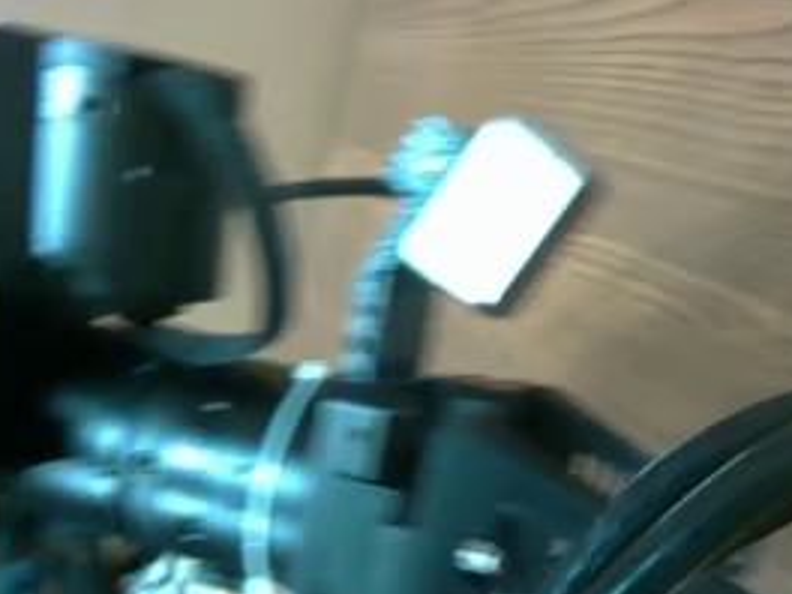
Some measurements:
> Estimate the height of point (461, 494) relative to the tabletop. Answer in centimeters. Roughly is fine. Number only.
22
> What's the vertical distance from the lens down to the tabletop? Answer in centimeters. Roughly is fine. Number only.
32
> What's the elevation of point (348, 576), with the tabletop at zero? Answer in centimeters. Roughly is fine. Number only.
23
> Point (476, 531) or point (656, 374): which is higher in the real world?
point (476, 531)
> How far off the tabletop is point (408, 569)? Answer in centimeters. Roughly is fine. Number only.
23
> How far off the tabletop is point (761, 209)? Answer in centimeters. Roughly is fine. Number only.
0
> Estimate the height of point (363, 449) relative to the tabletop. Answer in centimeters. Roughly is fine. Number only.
23
